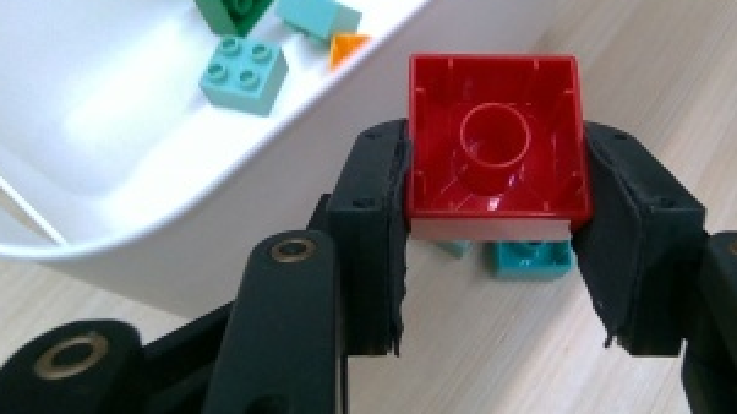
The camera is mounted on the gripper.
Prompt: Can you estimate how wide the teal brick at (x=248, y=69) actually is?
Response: 0.034 m

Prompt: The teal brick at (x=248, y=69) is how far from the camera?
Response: 0.256 m

